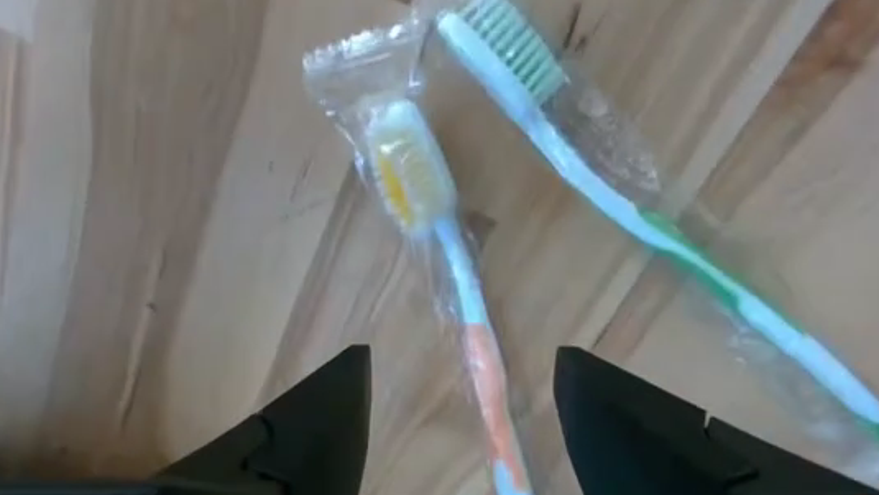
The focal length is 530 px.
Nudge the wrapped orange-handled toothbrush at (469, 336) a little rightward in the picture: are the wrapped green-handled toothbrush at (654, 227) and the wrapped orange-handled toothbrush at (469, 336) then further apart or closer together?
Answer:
Closer together.
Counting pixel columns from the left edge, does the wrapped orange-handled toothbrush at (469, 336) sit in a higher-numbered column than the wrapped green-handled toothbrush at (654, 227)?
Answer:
No.
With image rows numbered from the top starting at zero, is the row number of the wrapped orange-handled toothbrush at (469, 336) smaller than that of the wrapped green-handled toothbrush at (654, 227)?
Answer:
No.
